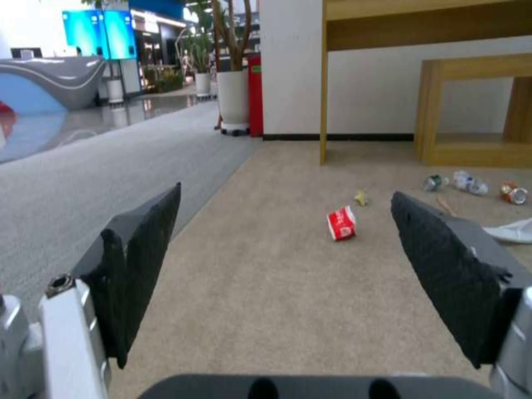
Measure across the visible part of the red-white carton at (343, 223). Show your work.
Actual span ≈ 10.3 cm
Opposite edges: (329, 227), (355, 220)
Span in the image = √((355 − 329)² + (227 − 220)²) = 27 px
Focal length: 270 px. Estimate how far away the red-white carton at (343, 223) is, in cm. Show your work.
Distance from the camera = focal length × actual span ÷ span in the image = 270 × 10.3 ÷ 27 = 103.0 cm
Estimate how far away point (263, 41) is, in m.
2.24
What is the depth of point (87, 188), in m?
1.69
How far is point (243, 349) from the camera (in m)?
0.65
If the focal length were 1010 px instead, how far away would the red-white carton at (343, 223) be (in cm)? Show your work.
Distance from the camera = focal length × actual span ÷ span in the image = 1010 × 10.3 ÷ 27 = 385.3 cm
